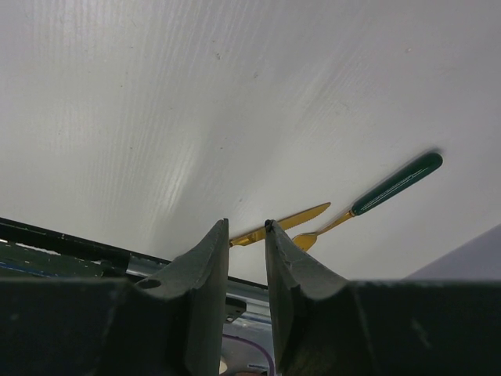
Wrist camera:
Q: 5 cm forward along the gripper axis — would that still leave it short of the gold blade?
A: yes
